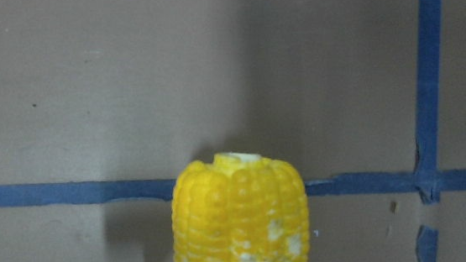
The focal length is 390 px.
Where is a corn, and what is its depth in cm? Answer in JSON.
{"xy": [241, 219], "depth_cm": 13.1}
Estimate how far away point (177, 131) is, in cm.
17.2
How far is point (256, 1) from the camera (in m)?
0.166
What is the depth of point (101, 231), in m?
0.177
